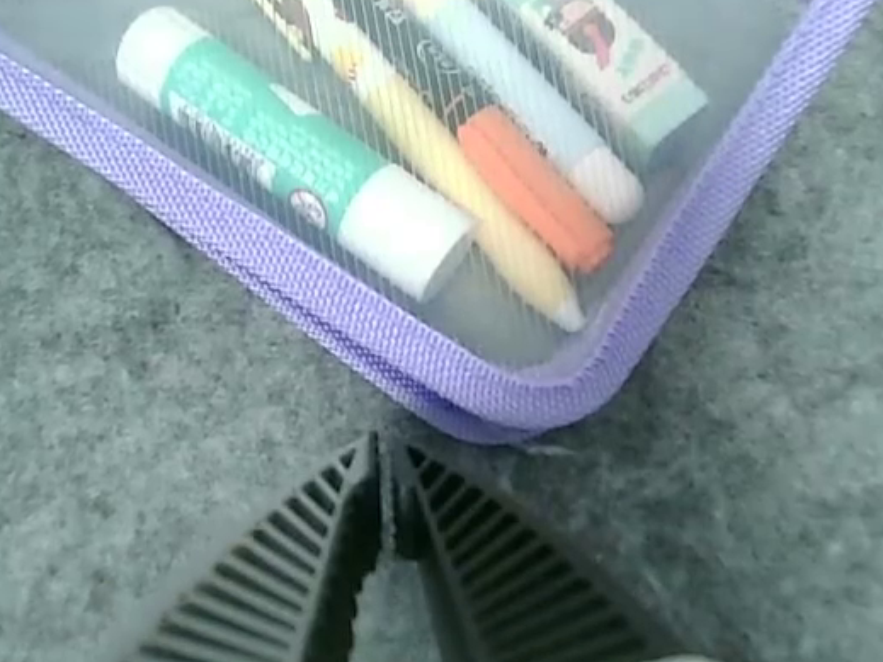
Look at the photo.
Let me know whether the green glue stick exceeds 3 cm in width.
No.

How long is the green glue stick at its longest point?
Around 8.4 cm.

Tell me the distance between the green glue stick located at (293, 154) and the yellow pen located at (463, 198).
Around 3.8 cm.

